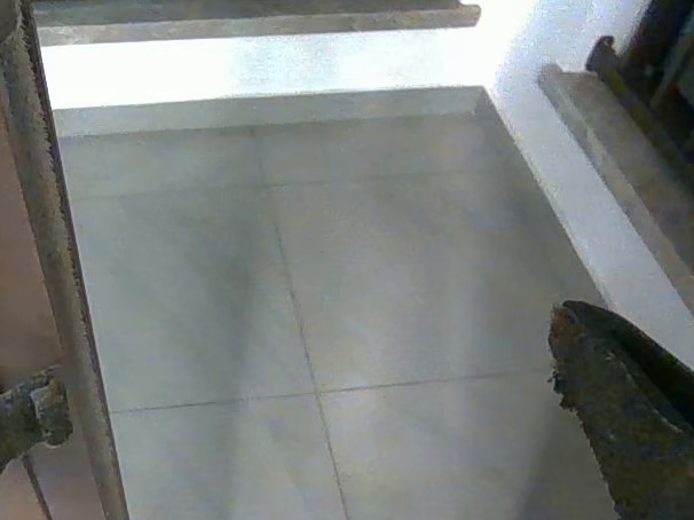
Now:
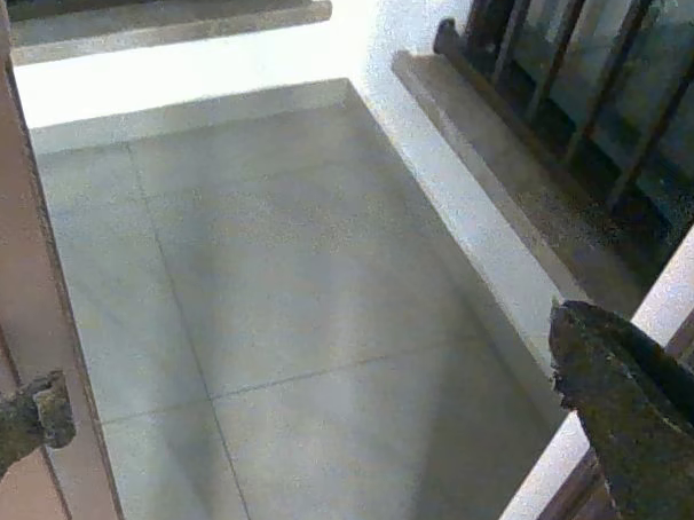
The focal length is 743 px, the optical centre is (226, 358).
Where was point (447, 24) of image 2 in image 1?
[605, 42]
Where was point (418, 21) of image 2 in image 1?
[573, 36]
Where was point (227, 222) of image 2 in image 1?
[347, 219]
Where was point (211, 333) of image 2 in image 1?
[323, 328]
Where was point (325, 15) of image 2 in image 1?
[473, 20]
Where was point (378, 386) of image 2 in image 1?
[489, 403]
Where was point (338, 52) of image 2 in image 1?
[479, 59]
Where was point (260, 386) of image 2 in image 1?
[369, 387]
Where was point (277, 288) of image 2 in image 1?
[393, 290]
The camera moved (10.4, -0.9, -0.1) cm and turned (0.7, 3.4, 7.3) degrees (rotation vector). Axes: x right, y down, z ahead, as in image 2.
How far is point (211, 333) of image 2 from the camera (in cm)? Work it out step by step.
Match in image 1: (323, 328)
Lens distortion: small
Without the rotation = (323, 328) rotated by (-0.7, -3.4, -7.3) degrees = (275, 328)
Shift in x = 275 - 211 = 64 px
Pixels from centre = 275 - 226 = 49 px
Depth = (focal length * move right - pixels from centre * move ahead) / shift = (743 * 10.4 - 49 * (-0.1)) / 64 = (7727.2 - (-4.9)) / 64 = 7732.1 / 64 = 120.8 cm
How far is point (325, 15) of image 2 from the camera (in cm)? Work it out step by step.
Match in image 1: (473, 20)
Lens distortion: small
Without the rotation = (473, 20) rotated by (-0.7, -3.4, -7.3) degrees = (381, 11)
Shift in x = 381 - 325 = 56 px
Pixels from centre = 381 - 226 = 155 px
Depth = (focal length * move right - pixels from centre * move ahead) / shift = (743 * 10.4 - 155 * (-0.1)) / 56 = (7727.2 - (-15.5)) / 56 = 7742.7 / 56 = 138.3 cm
